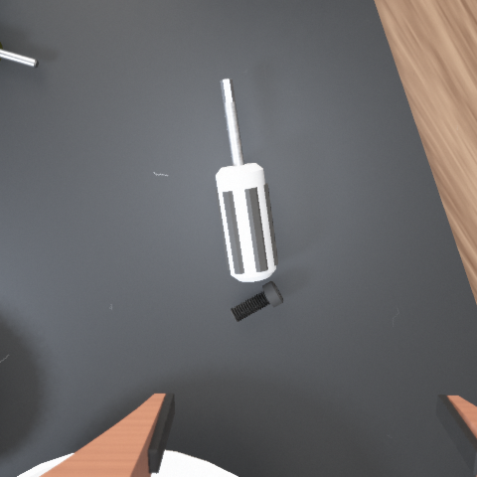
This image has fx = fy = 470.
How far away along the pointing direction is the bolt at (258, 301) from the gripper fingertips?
approximately 11.4 centimetres

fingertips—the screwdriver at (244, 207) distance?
approximately 10.8 centimetres

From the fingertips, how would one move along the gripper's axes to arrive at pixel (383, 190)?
5.1 centimetres to the right, 3.5 centimetres up, 12.8 centimetres forward

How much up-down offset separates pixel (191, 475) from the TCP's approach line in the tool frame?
11.4 centimetres down

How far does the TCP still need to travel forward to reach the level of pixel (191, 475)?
approximately 10.8 centimetres

